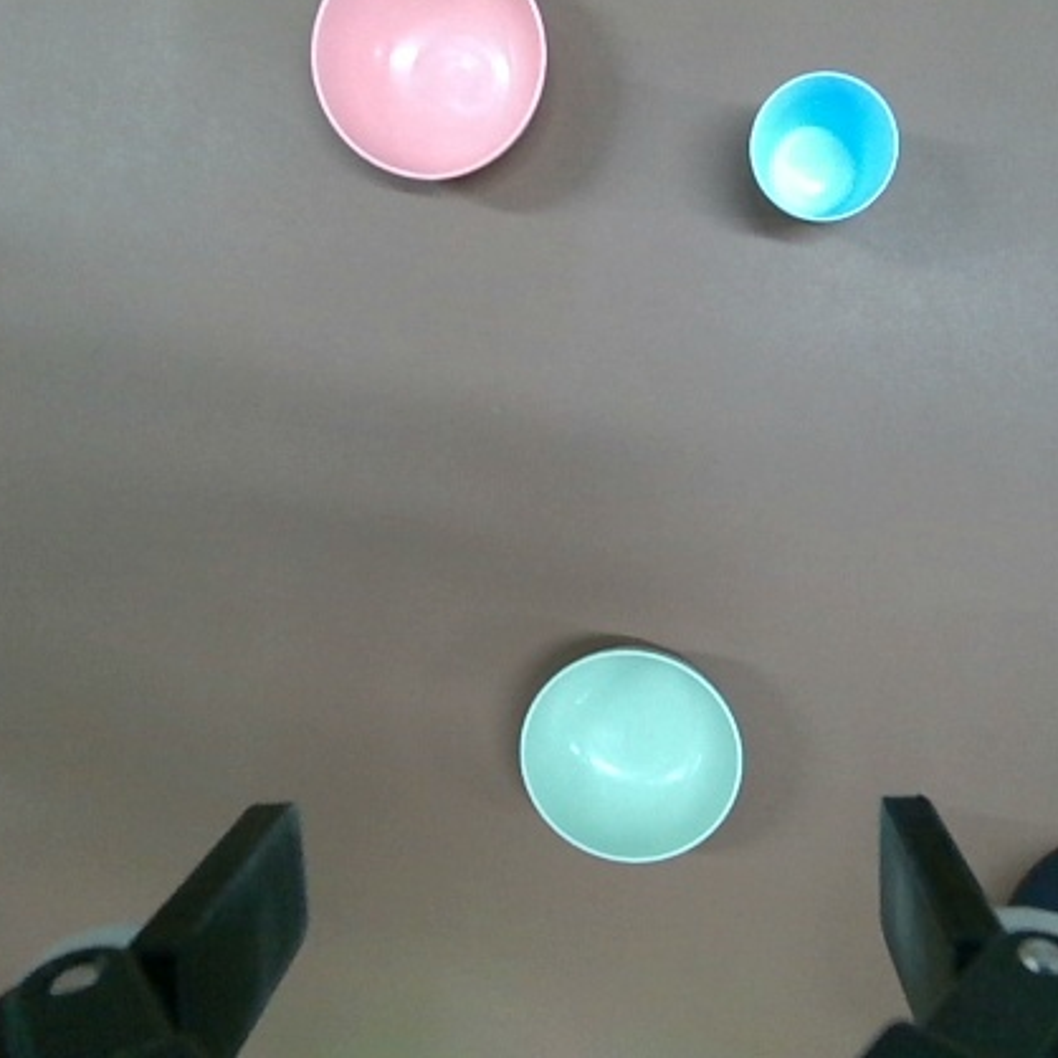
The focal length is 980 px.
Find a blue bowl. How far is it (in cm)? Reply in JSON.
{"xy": [823, 140], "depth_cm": 57.0}
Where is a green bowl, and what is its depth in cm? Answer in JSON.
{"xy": [634, 742], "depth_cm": 63.3}
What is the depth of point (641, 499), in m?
0.618
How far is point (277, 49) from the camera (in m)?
0.599
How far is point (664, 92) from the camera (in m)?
0.584
